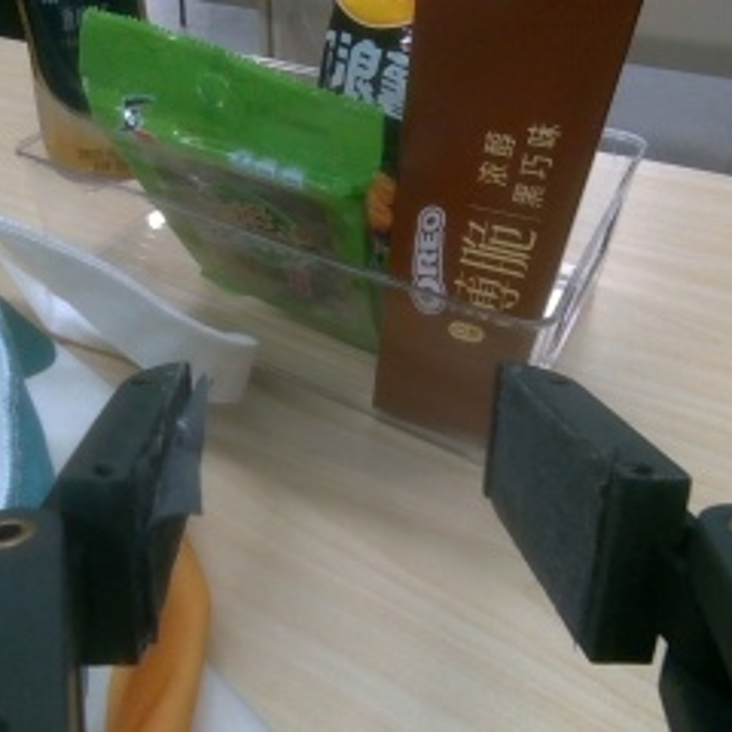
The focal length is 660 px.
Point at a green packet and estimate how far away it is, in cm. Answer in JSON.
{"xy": [248, 147], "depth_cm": 20.5}
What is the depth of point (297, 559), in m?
0.241
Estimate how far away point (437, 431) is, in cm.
27.2
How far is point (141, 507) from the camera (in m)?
0.072
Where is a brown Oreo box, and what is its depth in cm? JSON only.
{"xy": [520, 59], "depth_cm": 16.6}
